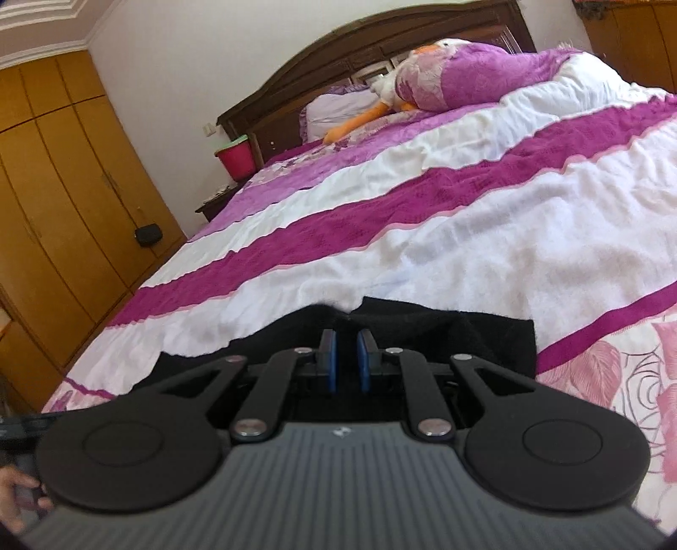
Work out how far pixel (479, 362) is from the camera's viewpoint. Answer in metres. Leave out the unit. 0.085
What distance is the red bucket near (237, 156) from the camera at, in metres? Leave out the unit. 1.877
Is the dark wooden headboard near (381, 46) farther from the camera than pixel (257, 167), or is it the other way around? pixel (257, 167)
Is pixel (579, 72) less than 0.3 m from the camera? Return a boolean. false
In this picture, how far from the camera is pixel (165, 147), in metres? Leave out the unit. 2.143
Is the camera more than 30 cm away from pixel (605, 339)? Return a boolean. false
